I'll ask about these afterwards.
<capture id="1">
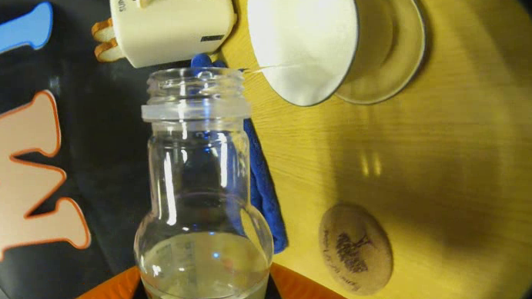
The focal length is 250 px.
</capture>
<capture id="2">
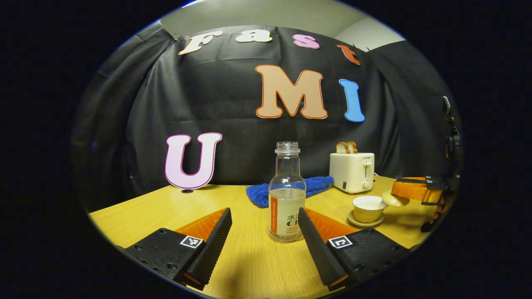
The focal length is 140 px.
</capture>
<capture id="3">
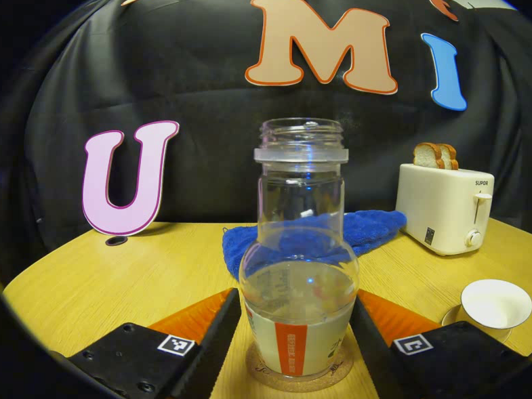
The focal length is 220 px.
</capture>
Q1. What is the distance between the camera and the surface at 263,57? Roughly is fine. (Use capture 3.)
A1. It's roughly 36 centimetres from the lens.

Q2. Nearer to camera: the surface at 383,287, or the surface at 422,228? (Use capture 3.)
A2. The surface at 383,287, it seems.

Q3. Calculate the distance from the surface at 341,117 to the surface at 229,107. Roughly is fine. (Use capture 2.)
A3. 55 centimetres

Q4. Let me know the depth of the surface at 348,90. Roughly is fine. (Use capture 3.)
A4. Its depth is about 38 centimetres.

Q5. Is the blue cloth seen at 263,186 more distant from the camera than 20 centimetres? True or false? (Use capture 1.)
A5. True

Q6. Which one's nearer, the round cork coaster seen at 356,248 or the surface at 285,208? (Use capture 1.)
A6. The round cork coaster seen at 356,248 is closest.

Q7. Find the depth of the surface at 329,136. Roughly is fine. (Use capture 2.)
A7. 59 centimetres from the camera.

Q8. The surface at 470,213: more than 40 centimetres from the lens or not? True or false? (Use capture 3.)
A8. False

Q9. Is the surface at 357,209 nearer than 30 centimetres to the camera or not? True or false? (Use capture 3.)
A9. False

